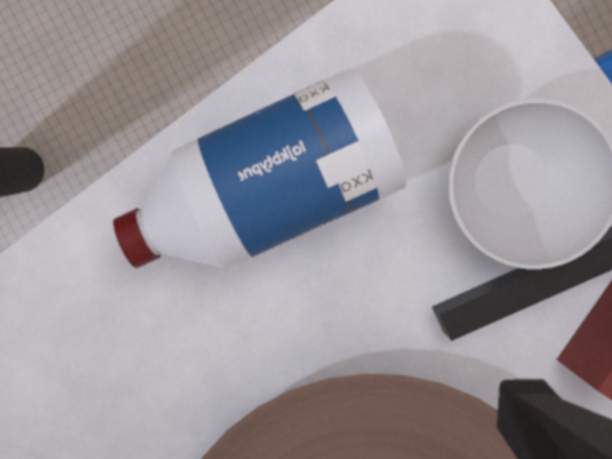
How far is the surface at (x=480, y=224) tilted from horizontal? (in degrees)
Roughly 51°

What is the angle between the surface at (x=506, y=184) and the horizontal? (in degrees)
Roughly 0°

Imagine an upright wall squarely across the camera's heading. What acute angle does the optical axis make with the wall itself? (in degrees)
Roughly 8°

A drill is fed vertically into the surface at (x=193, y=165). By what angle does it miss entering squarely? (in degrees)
Roughly 41°

